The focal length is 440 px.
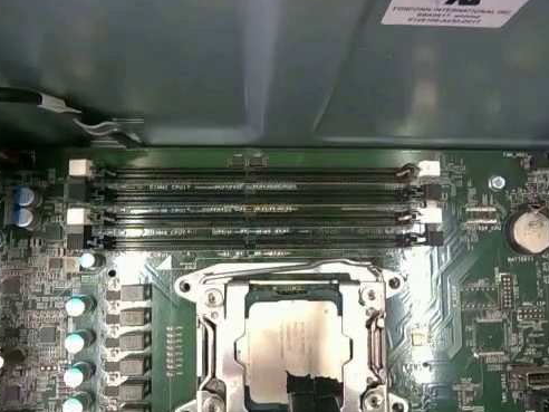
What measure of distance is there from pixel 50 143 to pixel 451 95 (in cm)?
16.9

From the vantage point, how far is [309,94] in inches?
6.04

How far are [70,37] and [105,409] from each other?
151mm

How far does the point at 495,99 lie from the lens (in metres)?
0.157

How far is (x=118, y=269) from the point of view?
0.197m

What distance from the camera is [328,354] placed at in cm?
18.9

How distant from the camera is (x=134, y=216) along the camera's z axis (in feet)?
0.651

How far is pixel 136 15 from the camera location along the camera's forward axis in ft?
0.357

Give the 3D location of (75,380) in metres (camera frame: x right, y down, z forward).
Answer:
(-0.083, 0.073, 0.181)

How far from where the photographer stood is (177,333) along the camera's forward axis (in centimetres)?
19.4

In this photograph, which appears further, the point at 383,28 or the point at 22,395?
the point at 22,395

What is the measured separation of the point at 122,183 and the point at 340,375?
12.9 cm

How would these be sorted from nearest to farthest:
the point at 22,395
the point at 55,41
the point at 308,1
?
1. the point at 308,1
2. the point at 55,41
3. the point at 22,395

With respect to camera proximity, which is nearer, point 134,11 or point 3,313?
point 134,11

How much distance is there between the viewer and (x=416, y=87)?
147 millimetres

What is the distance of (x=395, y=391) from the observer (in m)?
0.196

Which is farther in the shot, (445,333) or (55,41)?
(445,333)

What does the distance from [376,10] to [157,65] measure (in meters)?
0.067

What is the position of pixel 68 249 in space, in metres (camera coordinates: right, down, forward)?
(-0.092, 0.019, 0.197)

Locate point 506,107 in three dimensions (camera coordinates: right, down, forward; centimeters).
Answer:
(8.7, -3.7, 16.5)

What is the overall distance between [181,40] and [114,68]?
30 mm

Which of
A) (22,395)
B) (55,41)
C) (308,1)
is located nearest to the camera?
(308,1)

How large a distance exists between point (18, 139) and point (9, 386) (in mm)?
107
